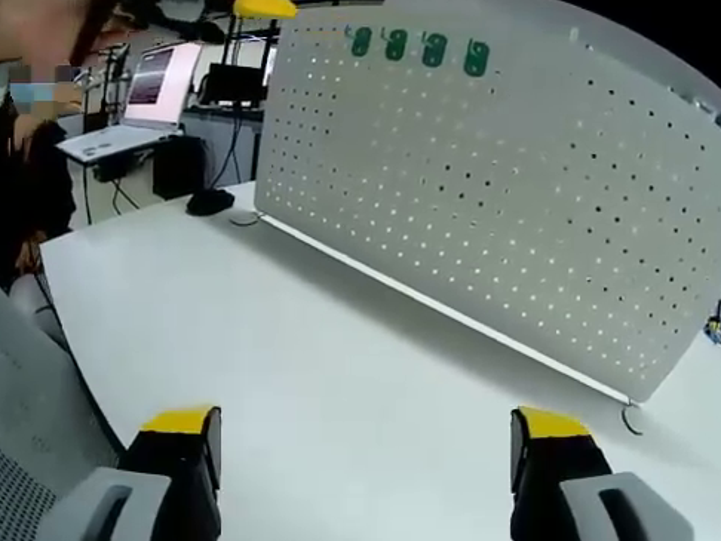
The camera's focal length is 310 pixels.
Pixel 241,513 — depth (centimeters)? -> About 15 cm
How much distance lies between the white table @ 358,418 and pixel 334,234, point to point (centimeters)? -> About 29 cm
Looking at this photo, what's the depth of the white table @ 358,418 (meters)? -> About 0.25 m
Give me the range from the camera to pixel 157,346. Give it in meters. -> About 0.25 m
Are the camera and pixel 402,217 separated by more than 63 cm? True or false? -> False
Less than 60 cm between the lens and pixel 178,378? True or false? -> True
